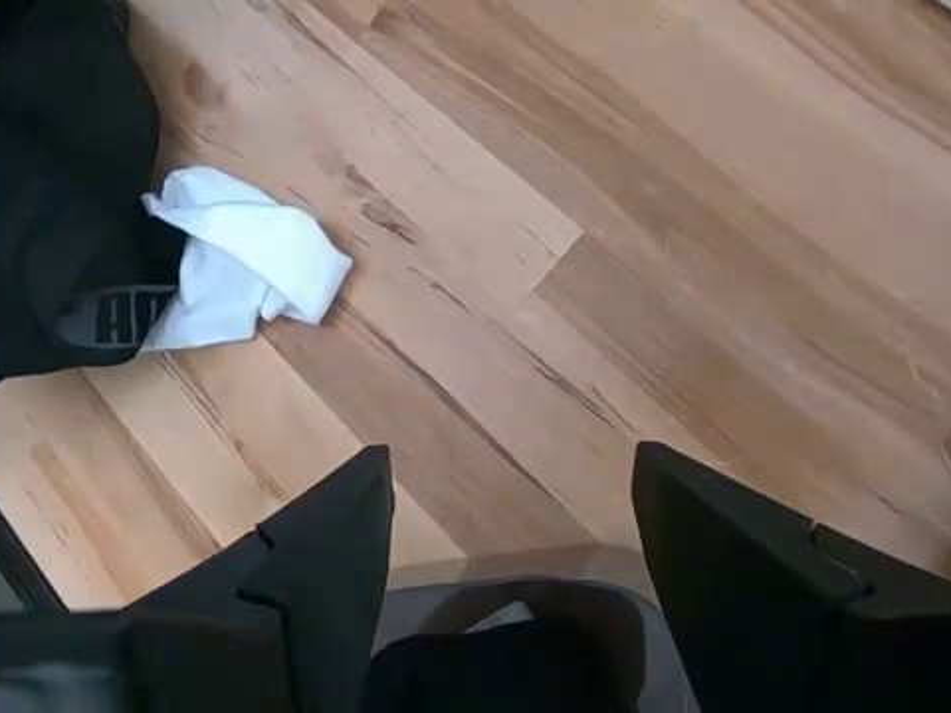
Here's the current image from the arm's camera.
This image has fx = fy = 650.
Would a gripper nudging the white cloth near (266, 268) straight to the image's closest side edge push it right or left?
(a) right
(b) left
Answer: (b)
Which direction of camera yaw, left or right, would bring the white cloth near (266, 268) closer to the middle of the image?
(a) left
(b) right
Answer: (a)
Compared with the spot now at the image centre, does the black cloth near (34, 115) slip out of the picture earlier or later when the camera turns right?
(a) earlier
(b) later
Answer: (a)
